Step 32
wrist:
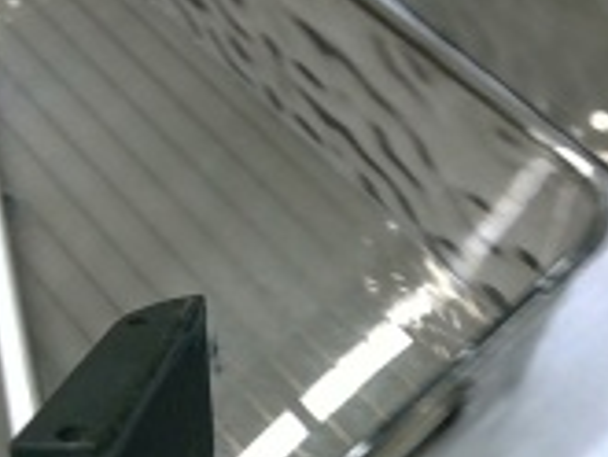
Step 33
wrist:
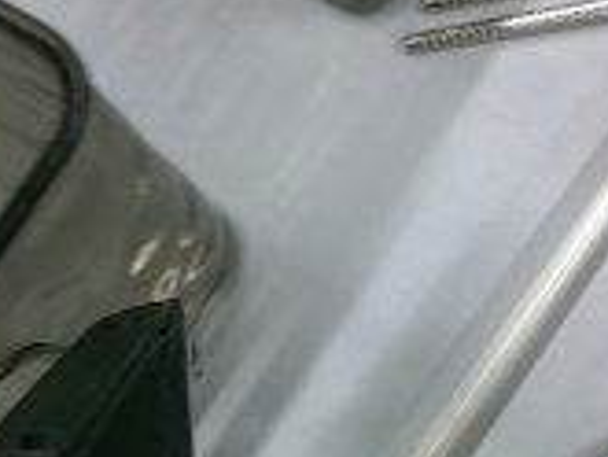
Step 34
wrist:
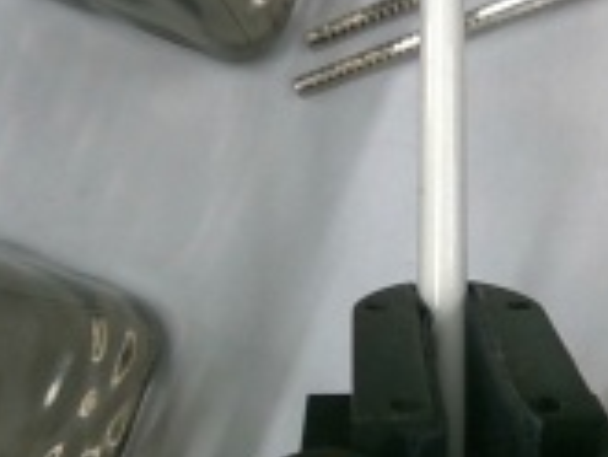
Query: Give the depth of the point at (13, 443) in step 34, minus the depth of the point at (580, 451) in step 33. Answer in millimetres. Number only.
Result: -29
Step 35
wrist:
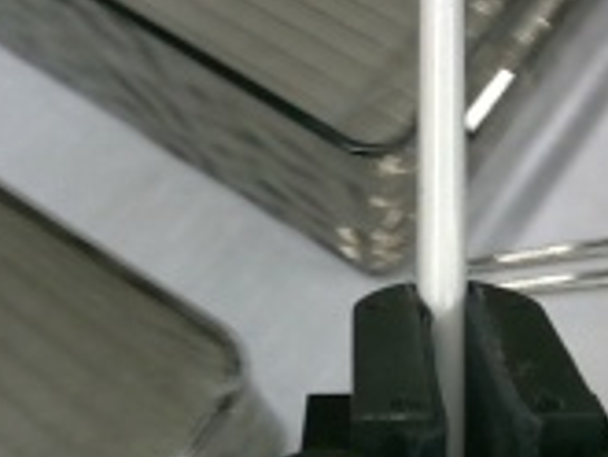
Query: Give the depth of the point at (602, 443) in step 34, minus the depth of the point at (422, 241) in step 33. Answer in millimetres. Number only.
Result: -87
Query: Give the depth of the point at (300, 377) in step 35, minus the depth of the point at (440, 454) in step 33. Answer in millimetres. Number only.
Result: 83
